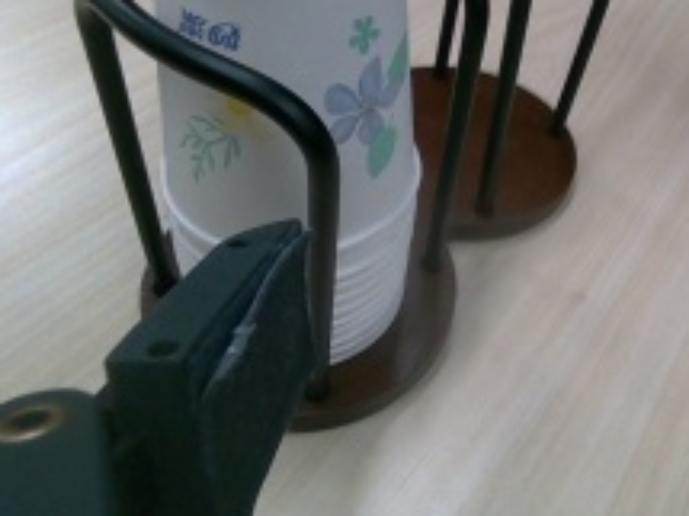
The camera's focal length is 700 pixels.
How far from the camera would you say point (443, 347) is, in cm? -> Around 24.6 centimeters.
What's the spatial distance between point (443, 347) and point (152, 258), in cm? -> About 10.0 centimeters, straight-line.
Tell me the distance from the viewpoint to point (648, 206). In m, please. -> 0.293 meters or so.
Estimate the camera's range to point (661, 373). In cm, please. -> Depth: 23.8 centimeters.
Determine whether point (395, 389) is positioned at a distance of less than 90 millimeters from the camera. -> No.
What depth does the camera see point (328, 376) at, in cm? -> 21.3 centimeters or so.
